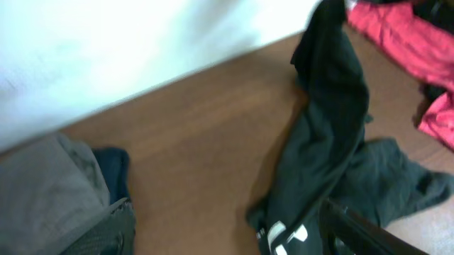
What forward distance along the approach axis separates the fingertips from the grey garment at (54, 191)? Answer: 182 mm
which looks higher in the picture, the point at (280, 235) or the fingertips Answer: the fingertips
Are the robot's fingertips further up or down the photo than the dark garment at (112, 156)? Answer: down
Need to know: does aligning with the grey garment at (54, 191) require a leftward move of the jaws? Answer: yes
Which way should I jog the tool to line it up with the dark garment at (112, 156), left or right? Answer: left
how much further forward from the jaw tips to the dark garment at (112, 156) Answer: 281 mm
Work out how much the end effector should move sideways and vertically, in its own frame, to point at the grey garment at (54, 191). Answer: left 248 mm, down 154 mm
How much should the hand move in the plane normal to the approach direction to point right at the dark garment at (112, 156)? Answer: left 210 mm, down 159 mm
